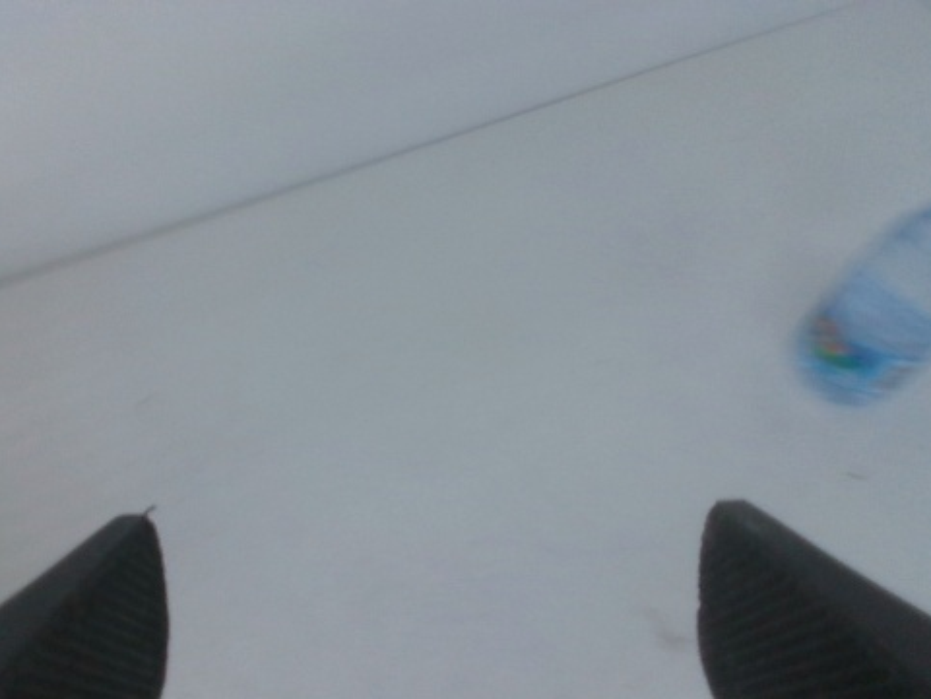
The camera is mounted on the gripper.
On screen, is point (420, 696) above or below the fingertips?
below
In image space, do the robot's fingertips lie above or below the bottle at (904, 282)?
below
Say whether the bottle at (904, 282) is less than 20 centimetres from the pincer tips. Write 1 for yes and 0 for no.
0
